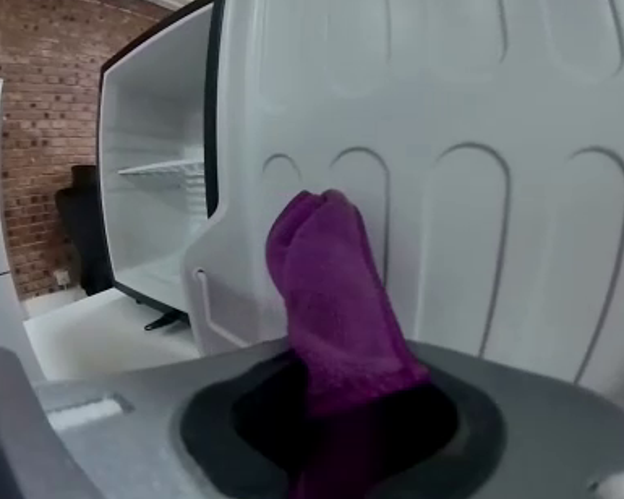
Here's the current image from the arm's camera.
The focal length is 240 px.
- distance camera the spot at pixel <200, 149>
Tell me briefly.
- About 0.490m.
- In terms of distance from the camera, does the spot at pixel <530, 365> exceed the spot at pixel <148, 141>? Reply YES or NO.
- NO
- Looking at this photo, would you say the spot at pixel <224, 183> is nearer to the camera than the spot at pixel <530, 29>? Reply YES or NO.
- NO
